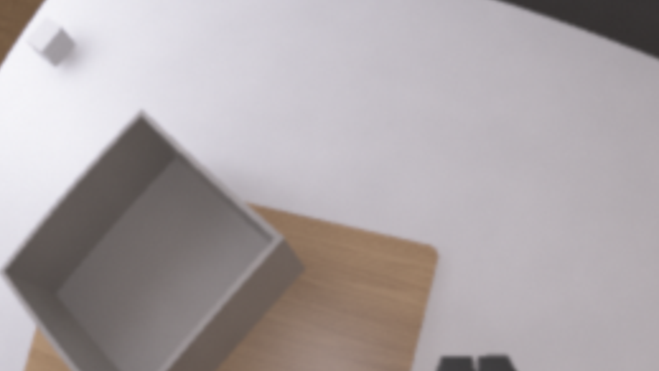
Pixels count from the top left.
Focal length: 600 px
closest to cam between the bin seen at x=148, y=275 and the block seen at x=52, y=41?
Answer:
bin
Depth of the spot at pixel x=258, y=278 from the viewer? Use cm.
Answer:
39
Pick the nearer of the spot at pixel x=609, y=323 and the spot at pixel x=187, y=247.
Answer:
spot at pixel x=609, y=323
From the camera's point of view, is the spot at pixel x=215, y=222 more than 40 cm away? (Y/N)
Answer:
Y
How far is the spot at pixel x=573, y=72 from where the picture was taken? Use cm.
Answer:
49
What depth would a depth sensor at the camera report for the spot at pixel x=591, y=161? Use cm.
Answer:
46
